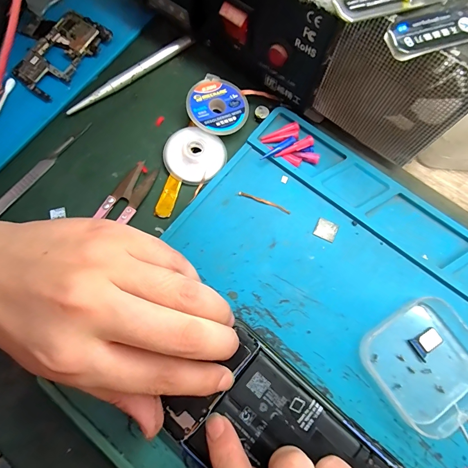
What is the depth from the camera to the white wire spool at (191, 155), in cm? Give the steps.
Opposite edges: (162, 155), (227, 155)
Real size across the line of sight ≈ 4.6 cm
Size in the image = 227 − 162 = 65 px
Focal length ≈ 310 px
Depth = focal length × real size ÷ size in the image = 310 × 4.6 ÷ 65 = 21.9 cm
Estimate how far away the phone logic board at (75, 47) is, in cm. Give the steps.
Opposite edges: (93, 21), (27, 88)
Real size across the line of sight ≈ 7.4 cm
Size in the image = √((93 − 27)² + (88 − 21)²) = 94 px
Depth = focal length × real size ÷ size in the image = 310 × 7.4 ÷ 94 = 24.4 cm
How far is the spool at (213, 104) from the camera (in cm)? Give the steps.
Opposite edges: (187, 93), (246, 119)
Real size across the line of sight ≈ 4.8 cm
Size in the image = √((246 − 187)² + (119 − 93)²) = 64 px
Depth = focal length × real size ÷ size in the image = 310 × 4.8 ÷ 64 = 23.2 cm
